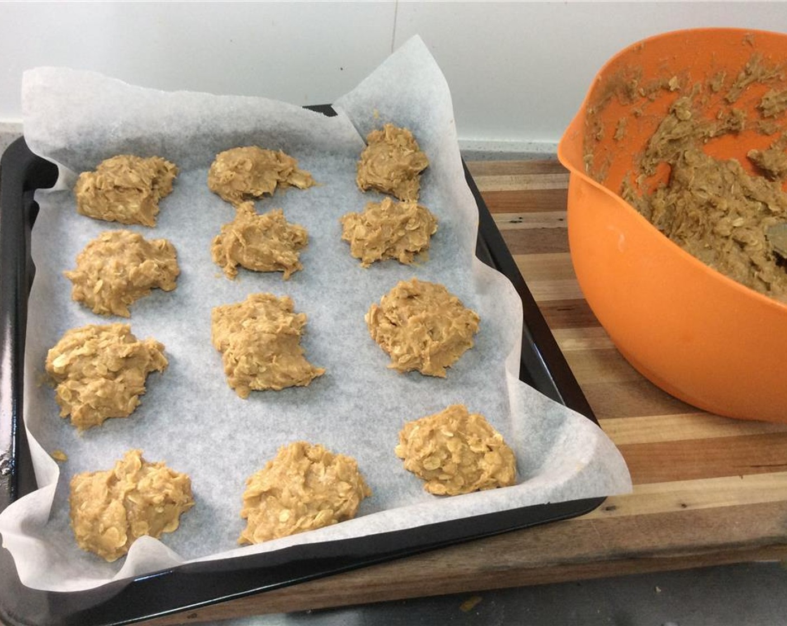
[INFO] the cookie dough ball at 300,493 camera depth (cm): 54.6
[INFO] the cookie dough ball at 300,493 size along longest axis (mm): 66
